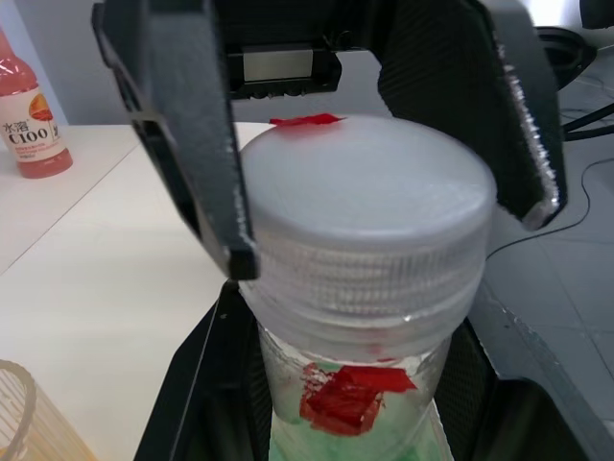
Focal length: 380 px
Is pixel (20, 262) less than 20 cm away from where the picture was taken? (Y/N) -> N.
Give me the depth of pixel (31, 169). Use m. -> 0.470 m.
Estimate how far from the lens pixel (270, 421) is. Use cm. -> 6.9 cm.
